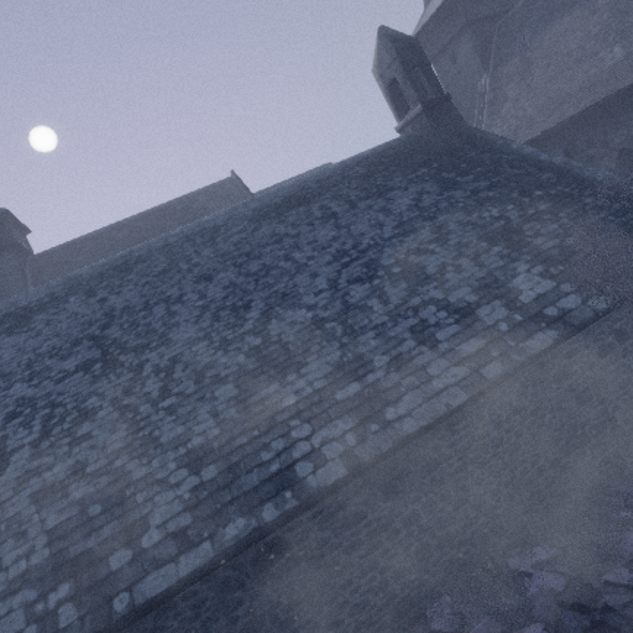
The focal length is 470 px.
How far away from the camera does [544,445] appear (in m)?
9.79

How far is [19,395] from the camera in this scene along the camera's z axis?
33.5 ft

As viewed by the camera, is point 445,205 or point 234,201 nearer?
point 445,205

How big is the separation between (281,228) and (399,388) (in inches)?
246

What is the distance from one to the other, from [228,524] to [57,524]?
2989mm

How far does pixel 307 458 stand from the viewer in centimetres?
857

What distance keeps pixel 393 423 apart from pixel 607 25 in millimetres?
16948

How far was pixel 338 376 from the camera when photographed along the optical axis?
31.7ft

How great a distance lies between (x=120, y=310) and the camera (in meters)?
11.8

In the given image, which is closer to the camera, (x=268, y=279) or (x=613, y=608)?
(x=613, y=608)

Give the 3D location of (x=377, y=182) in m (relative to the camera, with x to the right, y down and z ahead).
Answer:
(1.92, -4.32, 14.58)

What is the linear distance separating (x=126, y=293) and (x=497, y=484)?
9.70 metres

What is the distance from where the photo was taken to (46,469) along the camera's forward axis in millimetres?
8820

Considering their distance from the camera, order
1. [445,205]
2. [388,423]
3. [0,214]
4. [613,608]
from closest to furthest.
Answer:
[613,608] → [388,423] → [445,205] → [0,214]

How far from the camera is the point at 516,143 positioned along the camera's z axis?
48.9 ft

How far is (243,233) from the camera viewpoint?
13594mm

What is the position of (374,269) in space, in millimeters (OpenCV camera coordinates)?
(1427, -1230, 11744)

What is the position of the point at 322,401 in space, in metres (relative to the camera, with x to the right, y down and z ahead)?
(0.08, 1.57, 9.32)

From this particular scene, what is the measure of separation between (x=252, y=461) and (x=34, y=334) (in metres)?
7.12

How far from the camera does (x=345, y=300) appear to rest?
1111 centimetres

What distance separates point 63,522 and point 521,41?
80.6 ft

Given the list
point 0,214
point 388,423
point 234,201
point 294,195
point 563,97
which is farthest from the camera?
point 234,201
